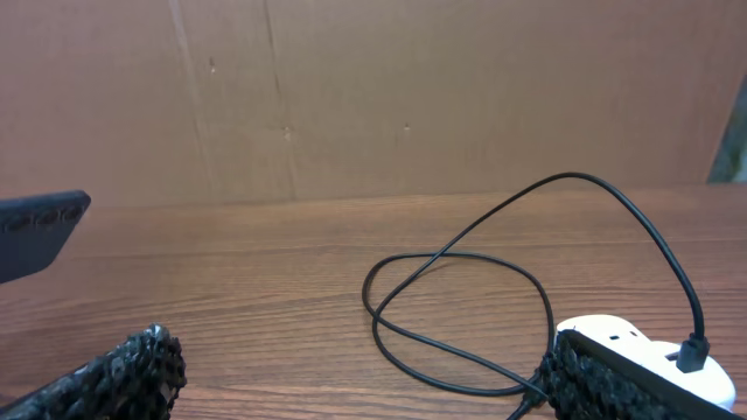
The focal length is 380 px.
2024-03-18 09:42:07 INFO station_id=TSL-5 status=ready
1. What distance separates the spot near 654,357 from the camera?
238 mm
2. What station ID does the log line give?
TSL-5
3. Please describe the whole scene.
A black cable lies in loose loops on a brown wood-grain surface, with one end running to a rounded white object at the lower right. Dark, textured gripper fingertips show at the bottom left and bottom right, and part of a dark, flat object shows at the left edge. A plain tan panel stands behind the surface.
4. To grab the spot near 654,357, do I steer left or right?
Right
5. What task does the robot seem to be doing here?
Possibly handling a cable or plug
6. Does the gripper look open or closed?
Open
